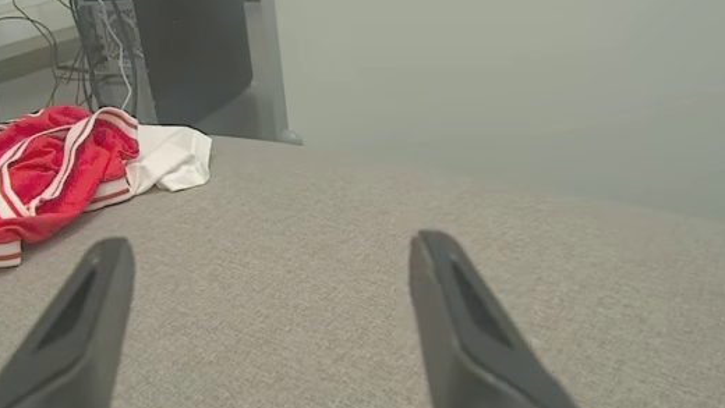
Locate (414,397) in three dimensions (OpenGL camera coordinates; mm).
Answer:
(20, -80, -292)

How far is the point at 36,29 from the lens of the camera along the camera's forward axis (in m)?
2.57

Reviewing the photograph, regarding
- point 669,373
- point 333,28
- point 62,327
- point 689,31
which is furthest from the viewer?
point 333,28

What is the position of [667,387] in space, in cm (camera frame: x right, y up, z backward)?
(11.9, -7.3, -29.2)

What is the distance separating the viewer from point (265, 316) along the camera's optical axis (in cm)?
34.6

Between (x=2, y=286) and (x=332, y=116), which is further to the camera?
(x=332, y=116)

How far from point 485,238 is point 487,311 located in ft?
1.08

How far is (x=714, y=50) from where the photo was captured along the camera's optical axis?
2.156ft

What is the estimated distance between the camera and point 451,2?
771 mm

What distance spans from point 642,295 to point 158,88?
57.92 inches

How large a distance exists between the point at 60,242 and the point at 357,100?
525 mm

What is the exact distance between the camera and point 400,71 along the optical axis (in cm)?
84.3

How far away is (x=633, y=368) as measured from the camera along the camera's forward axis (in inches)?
11.93

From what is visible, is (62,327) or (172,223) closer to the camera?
(62,327)

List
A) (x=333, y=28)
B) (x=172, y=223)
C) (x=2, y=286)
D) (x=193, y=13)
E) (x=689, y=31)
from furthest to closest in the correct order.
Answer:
(x=193, y=13), (x=333, y=28), (x=689, y=31), (x=172, y=223), (x=2, y=286)

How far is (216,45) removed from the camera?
1.85m

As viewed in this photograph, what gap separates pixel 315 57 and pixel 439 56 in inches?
7.08

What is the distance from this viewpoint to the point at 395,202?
0.47 m

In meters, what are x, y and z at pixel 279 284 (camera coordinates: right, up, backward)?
(-0.046, -0.044, -0.373)

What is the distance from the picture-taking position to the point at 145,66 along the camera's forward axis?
157.8 cm

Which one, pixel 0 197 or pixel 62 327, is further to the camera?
pixel 0 197

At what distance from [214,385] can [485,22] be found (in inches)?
22.32
